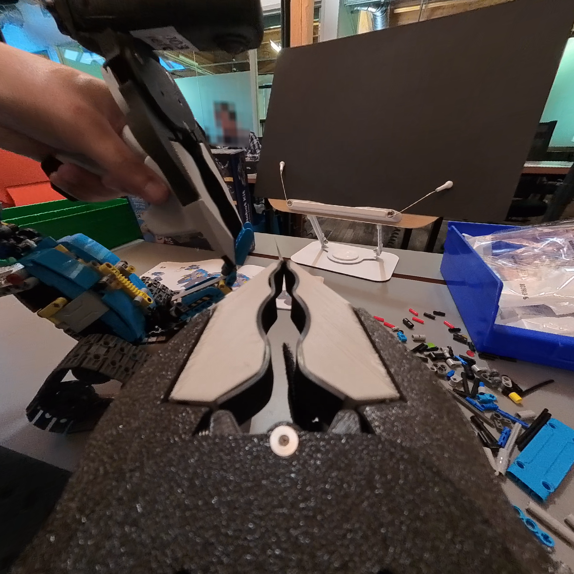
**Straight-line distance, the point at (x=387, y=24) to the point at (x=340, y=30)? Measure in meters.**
About 0.741 meters.

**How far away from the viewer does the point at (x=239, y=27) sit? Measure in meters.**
About 0.146 meters.

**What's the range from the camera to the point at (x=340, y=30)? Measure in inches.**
About 116.0 inches.

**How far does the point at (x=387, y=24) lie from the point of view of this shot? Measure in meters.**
About 3.144 meters.

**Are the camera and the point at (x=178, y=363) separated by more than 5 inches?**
No.

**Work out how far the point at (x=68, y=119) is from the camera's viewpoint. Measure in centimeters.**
About 15.1 centimeters.

